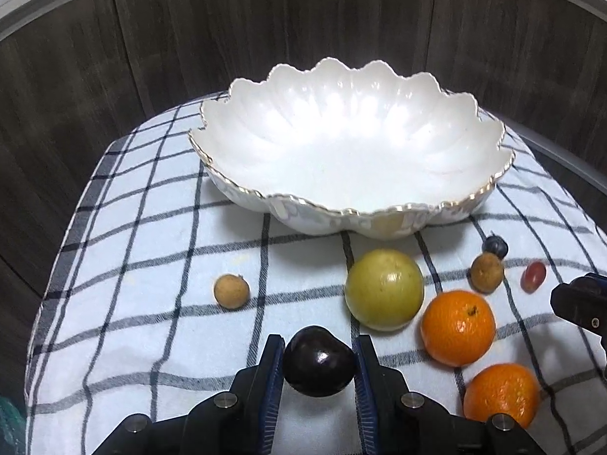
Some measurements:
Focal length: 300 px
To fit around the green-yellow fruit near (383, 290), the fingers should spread 4.6 cm.
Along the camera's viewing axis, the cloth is 18.3 cm out.
